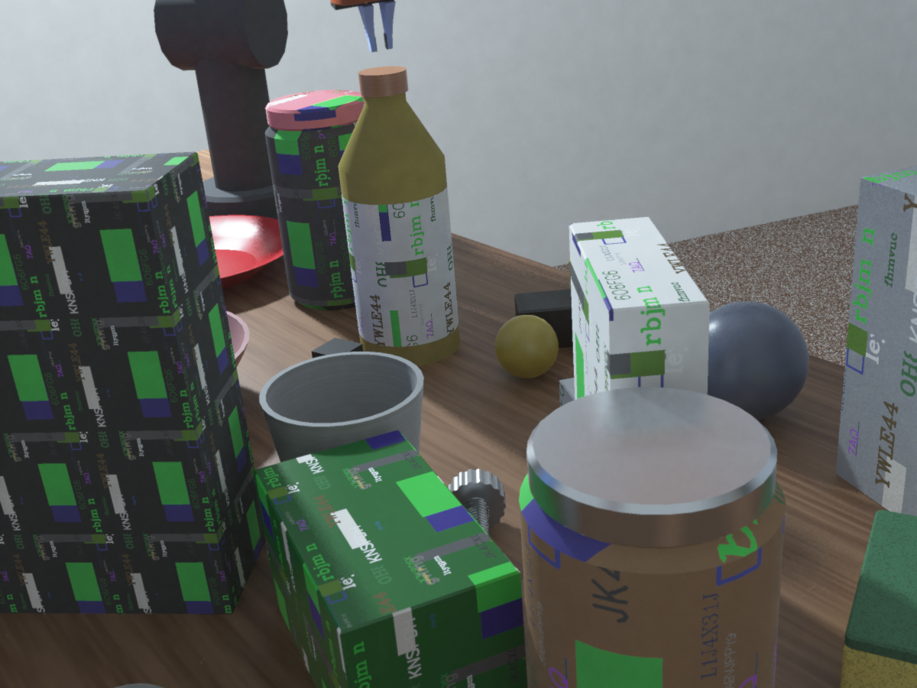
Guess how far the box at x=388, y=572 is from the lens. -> 14.6 in
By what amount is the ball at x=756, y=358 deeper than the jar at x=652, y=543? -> 9.9 in
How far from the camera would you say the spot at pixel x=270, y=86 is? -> 114.0 in
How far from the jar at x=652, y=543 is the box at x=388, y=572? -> 4.3 in
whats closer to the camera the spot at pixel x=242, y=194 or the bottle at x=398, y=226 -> the bottle at x=398, y=226
